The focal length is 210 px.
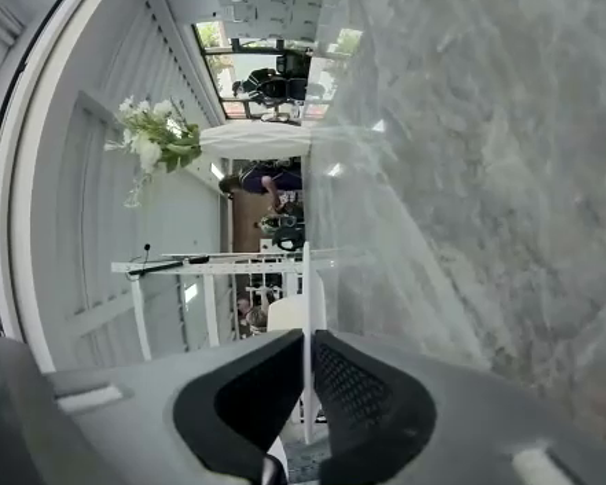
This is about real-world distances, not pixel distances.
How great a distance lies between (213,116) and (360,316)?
5.920 metres

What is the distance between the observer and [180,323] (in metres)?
1.543

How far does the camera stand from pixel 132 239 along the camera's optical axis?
226.6 cm

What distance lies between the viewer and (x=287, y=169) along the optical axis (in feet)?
6.435

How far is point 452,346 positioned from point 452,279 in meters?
0.032

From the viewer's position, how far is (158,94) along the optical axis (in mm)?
2431

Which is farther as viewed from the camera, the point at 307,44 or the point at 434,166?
the point at 307,44

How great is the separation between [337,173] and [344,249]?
8.8 centimetres

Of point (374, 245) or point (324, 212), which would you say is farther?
point (324, 212)

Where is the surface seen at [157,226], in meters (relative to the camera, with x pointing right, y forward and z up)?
(-2.258, 2.874, 0.237)

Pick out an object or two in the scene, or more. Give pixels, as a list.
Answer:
- plate (308, 294)

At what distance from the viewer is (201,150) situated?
362 mm

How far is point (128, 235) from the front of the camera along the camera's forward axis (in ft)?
7.134

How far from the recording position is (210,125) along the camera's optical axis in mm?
4896

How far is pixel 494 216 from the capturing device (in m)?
0.057

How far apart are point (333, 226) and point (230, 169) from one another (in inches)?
229.41

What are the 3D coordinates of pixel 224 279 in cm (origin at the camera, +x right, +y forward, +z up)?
(-56.3, 144.8, -26.9)

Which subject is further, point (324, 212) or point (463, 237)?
point (324, 212)
